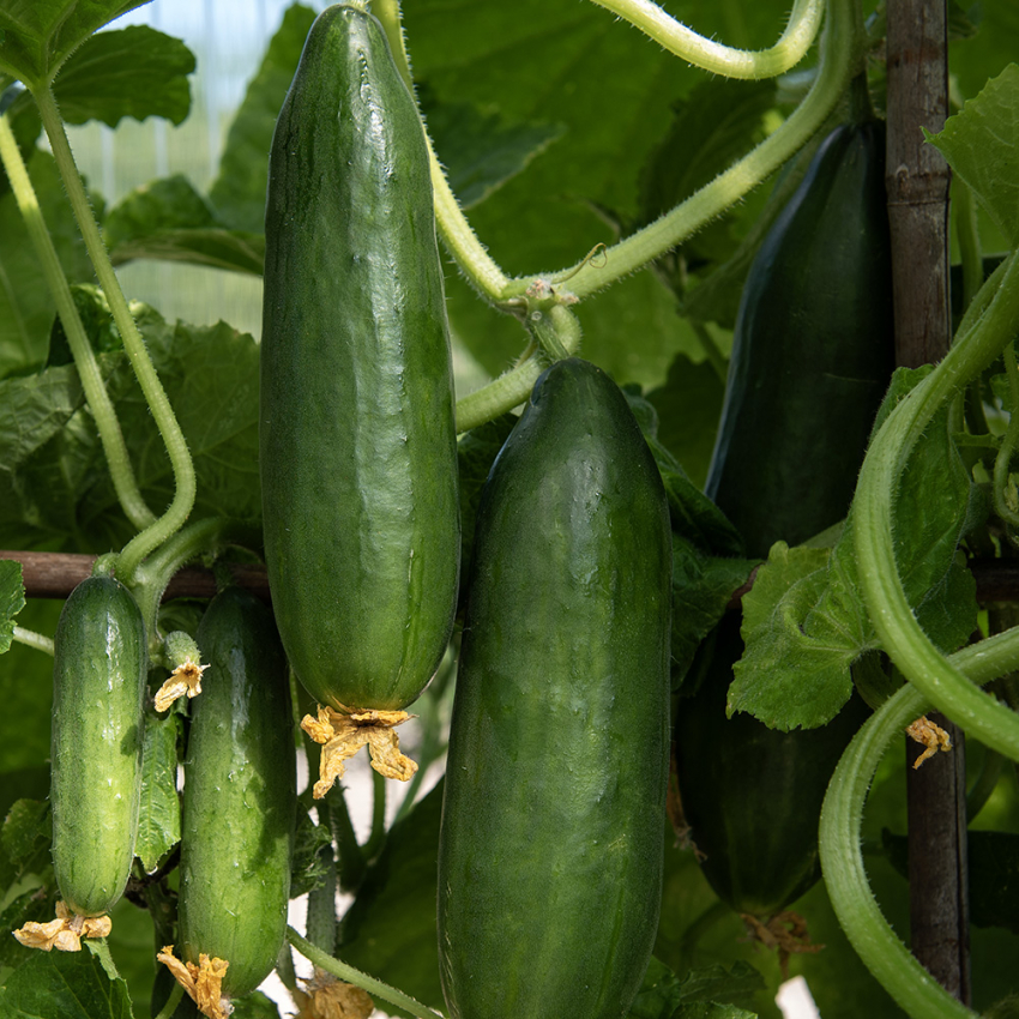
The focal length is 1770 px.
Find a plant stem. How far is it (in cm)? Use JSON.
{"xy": [131, 349], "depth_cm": 44.0}
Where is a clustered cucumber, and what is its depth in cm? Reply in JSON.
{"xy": [789, 499], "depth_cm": 49.1}
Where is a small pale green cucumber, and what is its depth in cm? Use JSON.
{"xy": [237, 796], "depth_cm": 41.2}
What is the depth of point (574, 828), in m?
0.41
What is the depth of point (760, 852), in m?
0.48
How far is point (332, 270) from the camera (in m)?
0.40
